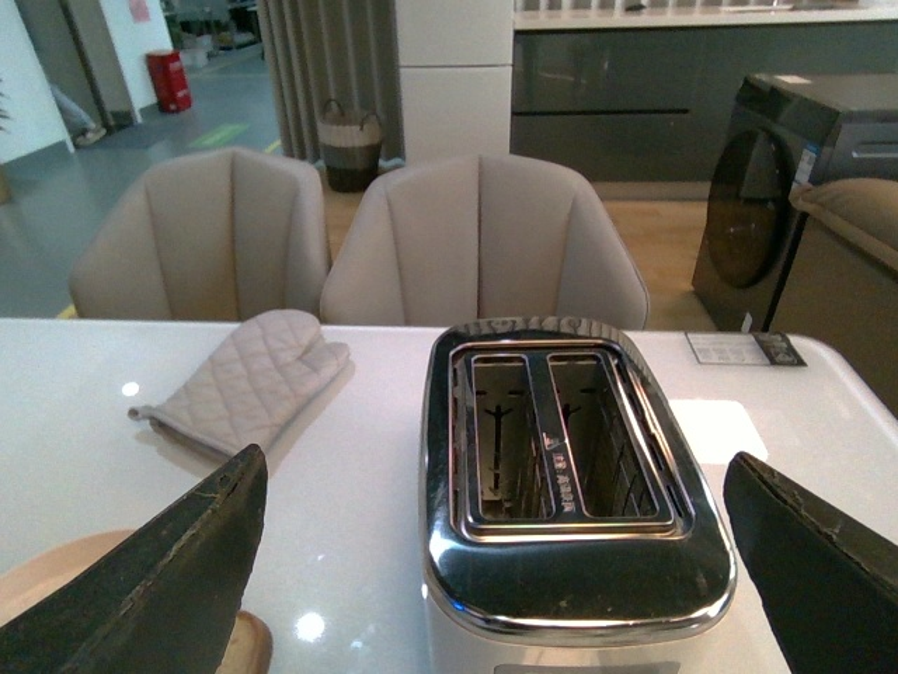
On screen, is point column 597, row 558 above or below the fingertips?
In the photo, point column 597, row 558 is below the fingertips.
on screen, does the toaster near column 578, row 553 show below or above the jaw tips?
The toaster near column 578, row 553 appears below the jaw tips in the shot.
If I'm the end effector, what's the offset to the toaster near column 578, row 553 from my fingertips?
To touch the toaster near column 578, row 553, the robot must shift its gripper 2 in to the right, 6 in down and 4 in forward.
